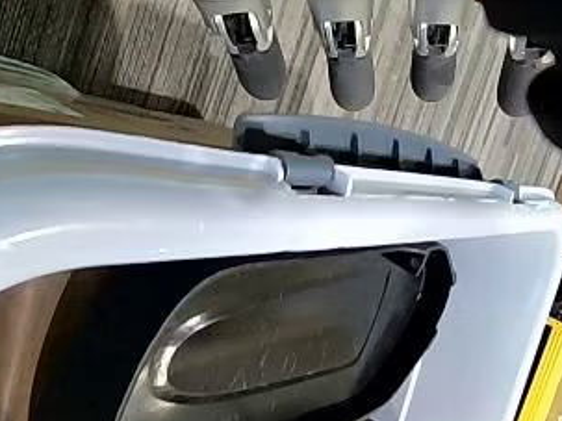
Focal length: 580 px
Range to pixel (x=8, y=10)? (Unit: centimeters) 47.0cm
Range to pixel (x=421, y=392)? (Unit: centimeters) 41.6cm
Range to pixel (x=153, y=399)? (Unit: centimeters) 28.4cm
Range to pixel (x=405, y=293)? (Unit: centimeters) 37.1cm
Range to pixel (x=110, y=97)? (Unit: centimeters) 53.3cm
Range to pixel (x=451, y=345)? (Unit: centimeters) 40.5cm
